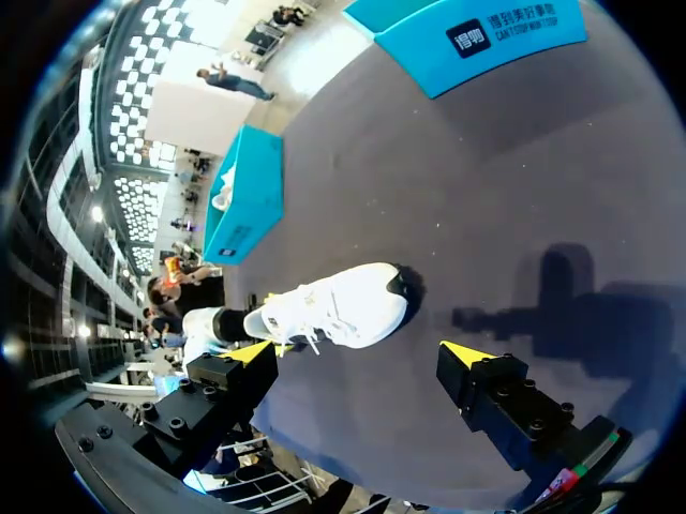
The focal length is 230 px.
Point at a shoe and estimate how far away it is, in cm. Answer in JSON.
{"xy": [337, 305], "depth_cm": 26.5}
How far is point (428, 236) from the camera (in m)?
0.270
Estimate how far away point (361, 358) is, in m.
0.325
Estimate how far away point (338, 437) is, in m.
0.345
